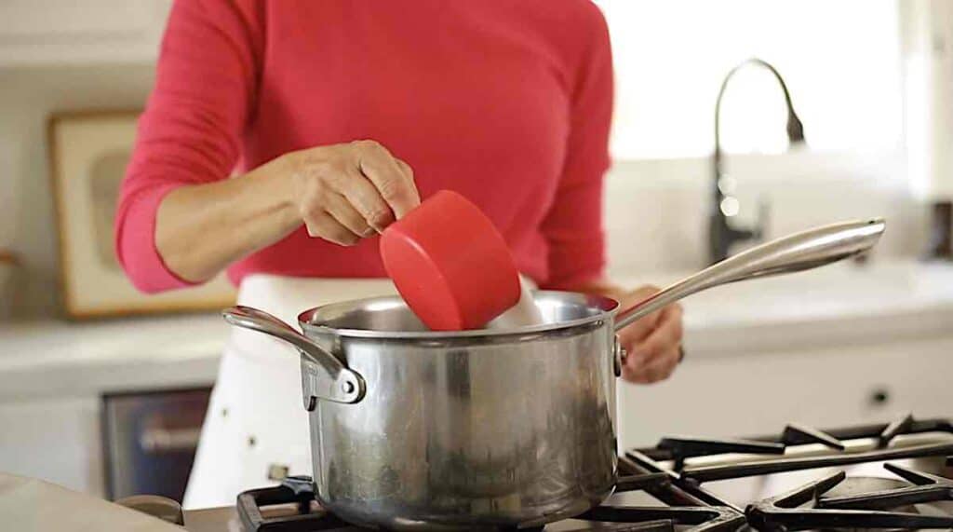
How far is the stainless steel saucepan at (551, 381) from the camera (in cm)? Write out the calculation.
Opposite edges: (223, 315), (883, 219)
Actual span ≈ 39.4 cm
Apparent span = sqrt((883 - 223)^2 + (315 - 219)^2) = 667 px
Focal length ≈ 2130 px
Distance = focal length * actual span / apparent span = 2130 * 39.4 / 667 = 125.8 cm
